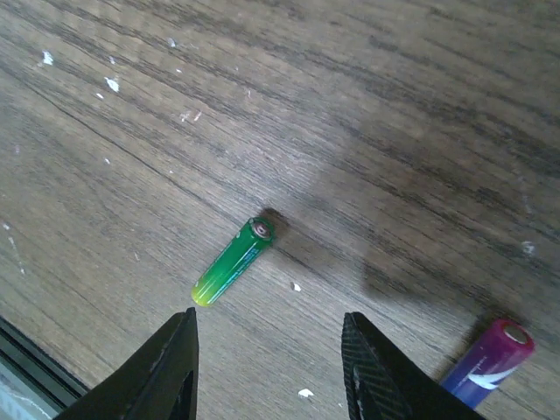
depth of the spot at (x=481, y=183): 3.2 inches
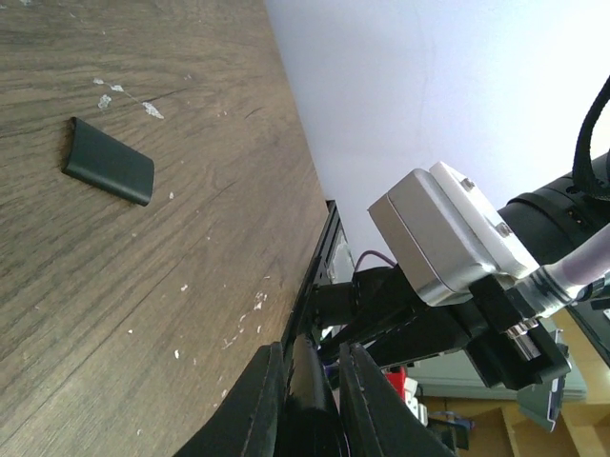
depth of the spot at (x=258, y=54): 21.9 inches
